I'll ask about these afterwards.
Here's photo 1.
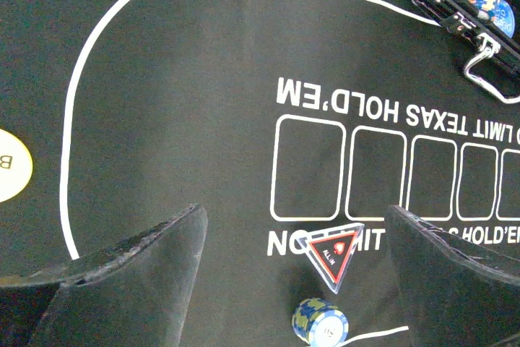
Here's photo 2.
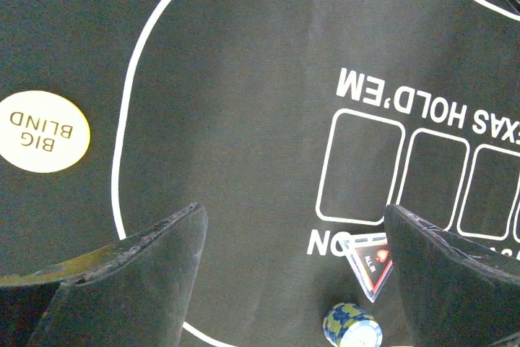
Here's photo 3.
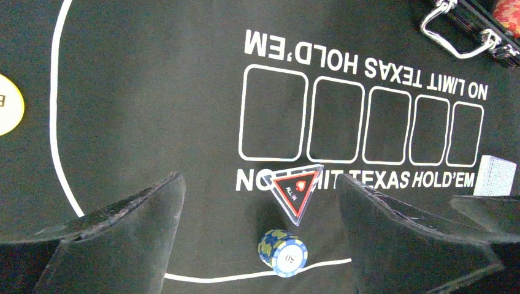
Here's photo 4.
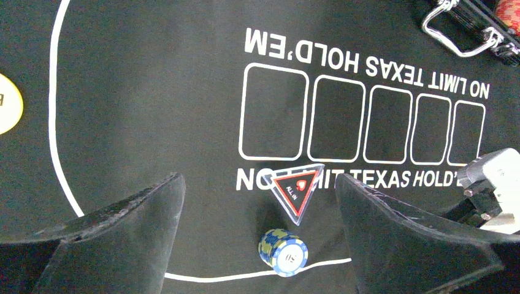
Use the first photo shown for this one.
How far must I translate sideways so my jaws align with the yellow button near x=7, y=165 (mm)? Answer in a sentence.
My estimate is 182 mm left.

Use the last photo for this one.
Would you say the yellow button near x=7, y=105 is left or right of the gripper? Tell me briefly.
Left!

